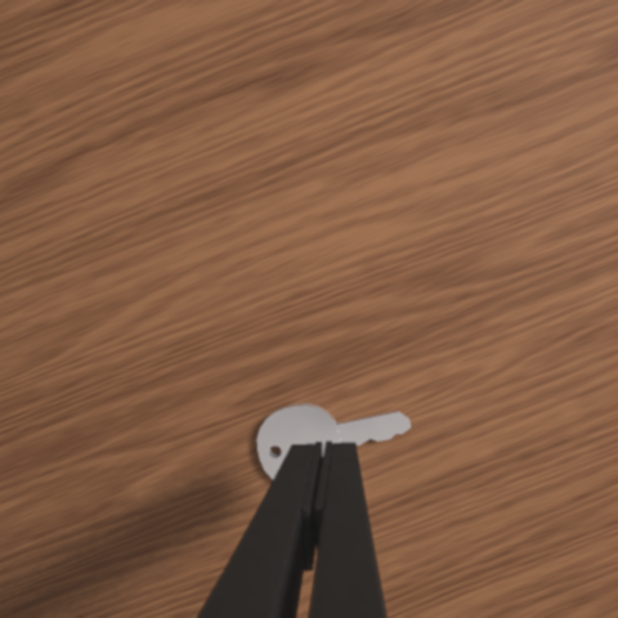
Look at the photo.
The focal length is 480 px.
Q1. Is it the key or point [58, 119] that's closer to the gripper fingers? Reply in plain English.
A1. Between the key and point [58, 119], the end effector is closest to the key.

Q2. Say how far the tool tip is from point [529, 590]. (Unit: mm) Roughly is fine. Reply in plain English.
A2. The distance from the fingertips to point [529, 590] is 92mm.

